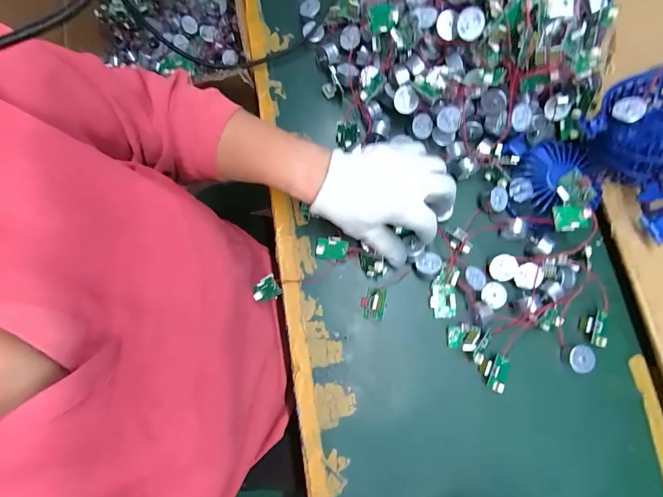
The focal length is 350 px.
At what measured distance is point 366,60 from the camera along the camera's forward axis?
0.37 metres

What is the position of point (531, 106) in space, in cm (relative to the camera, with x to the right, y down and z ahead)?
(19.3, -13.7, 33.4)

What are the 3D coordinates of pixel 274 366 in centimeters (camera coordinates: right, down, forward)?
(-6.0, 12.5, 36.6)

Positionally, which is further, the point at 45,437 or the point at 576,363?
the point at 576,363

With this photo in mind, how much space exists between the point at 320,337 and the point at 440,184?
0.17 meters

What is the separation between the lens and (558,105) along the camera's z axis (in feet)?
1.11

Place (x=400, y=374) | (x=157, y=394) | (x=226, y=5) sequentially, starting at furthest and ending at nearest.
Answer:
1. (x=226, y=5)
2. (x=400, y=374)
3. (x=157, y=394)

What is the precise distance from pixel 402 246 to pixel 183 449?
22.9cm

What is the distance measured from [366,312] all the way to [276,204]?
0.452 feet

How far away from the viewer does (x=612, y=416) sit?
322 millimetres

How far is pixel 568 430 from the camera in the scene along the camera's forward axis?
0.33 m

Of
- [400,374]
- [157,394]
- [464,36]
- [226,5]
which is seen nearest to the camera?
[157,394]

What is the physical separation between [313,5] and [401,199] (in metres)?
0.26

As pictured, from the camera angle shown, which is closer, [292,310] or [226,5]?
[292,310]

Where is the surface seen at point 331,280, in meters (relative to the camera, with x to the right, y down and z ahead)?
(0.000, 0.031, 0.339)

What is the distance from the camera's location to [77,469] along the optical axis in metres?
0.17

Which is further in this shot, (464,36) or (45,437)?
(464,36)

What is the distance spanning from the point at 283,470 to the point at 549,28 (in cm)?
60.1

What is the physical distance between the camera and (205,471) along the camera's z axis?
0.24 meters

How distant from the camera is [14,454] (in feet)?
0.50

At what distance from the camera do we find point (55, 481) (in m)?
0.16

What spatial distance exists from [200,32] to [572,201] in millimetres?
589

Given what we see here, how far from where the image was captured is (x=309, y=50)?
1.242 feet
